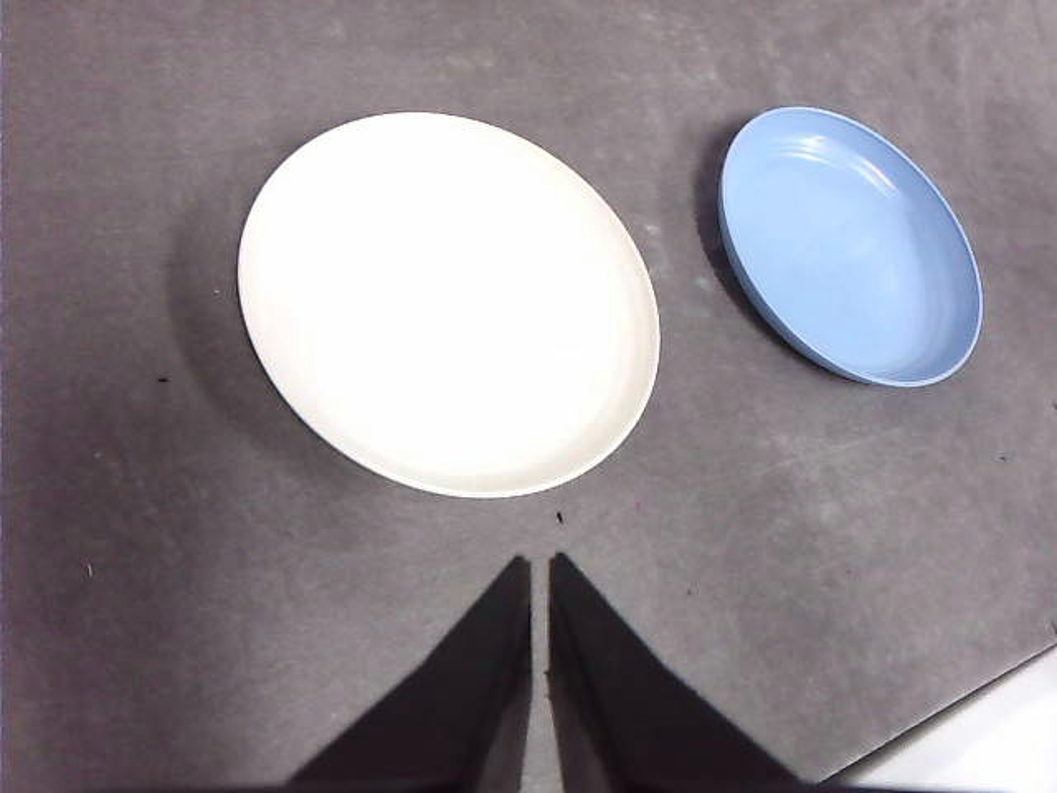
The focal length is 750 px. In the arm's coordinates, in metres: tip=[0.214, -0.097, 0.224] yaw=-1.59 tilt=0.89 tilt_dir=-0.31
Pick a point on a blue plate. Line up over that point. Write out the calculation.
Blue plate: at (853, 246)
Where the gripper would land: (373, 704)
Offset right in the picture: about 0.286 m
Offset up in the picture: about 0.287 m
Picture right, in the arm's axes = (cos(yaw), sin(yaw)) = (cos(-1.59), sin(-1.59)) = (-0.019, -1.000)
Picture up, in the arm's axes = (-sin(yaw), cos(yaw)) = (1.000, -0.019)
Move = offset right * picture right + offset up * picture up = 0.286 * (-0.019, -1.000) + 0.287 * (1.000, -0.019) = (0.282, -0.291) m
Goal = tip + move = (0.214, -0.097) + (0.282, -0.291) = (0.496, -0.388) m
Length of the move = sqrt(0.282^2 + (-0.291)^2) = 0.405 m
Lined up before moving (within 0.02 m)? 0.405 >= 0.02, so no
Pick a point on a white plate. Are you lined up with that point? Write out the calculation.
White plate: at (448, 301)
Where the gripper would land: (373, 704)
Offset right in the picture: about 0.017 m
Offset up in the picture: about 0.183 m
Picture right, in the arm's axes = (cos(yaw), sin(yaw)) = (cos(-1.59), sin(-1.59)) = (-0.019, -1.000)
Picture up, in the arm's axes = (-sin(yaw), cos(yaw)) = (1.000, -0.019)
Move = offset right * picture right + offset up * picture up = 0.017 * (-0.019, -1.000) + 0.183 * (1.000, -0.019) = (0.183, -0.020) m
Goal = tip + move = (0.214, -0.097) + (0.183, -0.020) = (0.397, -0.117) m
Length of the move = sqrt(0.183^2 + (-0.020)^2) = 0.184 m
Lined up (within 0.02 m)? 0.184 >= 0.02, so no
